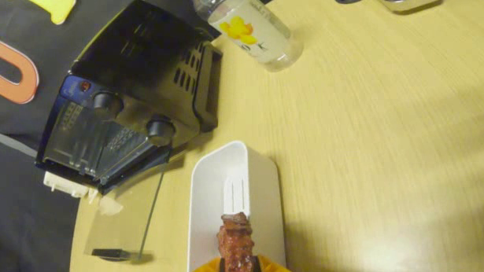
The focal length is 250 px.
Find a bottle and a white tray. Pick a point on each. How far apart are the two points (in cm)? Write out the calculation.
Bottle: pixel (238, 18), depth ≈ 20.0 cm
White tray: pixel (209, 187), depth ≈ 21.5 cm
Offset across the image ≈ 17.9 cm
Depth offset = 21.5 − 20.0 = 1.5 cm
Distance = √(offset across the image² + depth offset²) = √(17.9² + 1.5²) = 18.0 cm
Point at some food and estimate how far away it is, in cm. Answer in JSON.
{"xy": [238, 266], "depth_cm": 10.6}
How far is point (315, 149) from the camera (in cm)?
19.6
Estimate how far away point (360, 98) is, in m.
0.181
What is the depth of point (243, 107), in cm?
28.7
